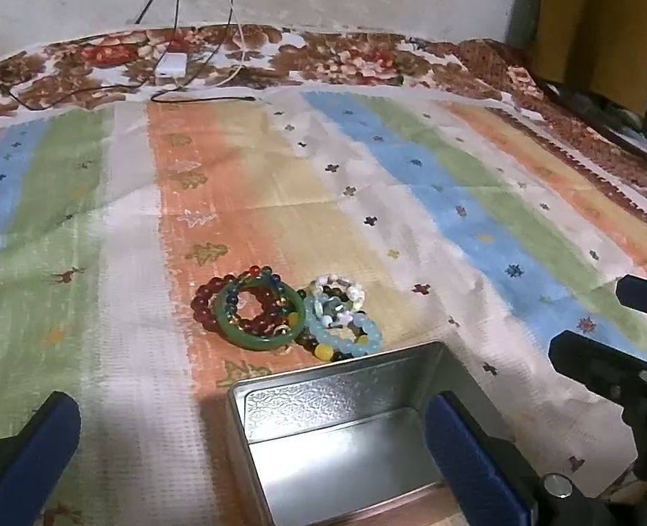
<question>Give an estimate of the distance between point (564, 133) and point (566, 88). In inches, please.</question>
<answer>12.4 in</answer>
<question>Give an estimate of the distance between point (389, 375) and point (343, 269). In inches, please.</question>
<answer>6.5 in</answer>
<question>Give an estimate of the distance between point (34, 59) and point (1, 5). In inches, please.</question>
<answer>8.0 in</answer>
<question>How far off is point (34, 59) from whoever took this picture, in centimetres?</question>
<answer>77.1 cm</answer>
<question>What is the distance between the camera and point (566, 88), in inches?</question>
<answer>45.4 in</answer>
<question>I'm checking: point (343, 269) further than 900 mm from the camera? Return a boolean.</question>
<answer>false</answer>
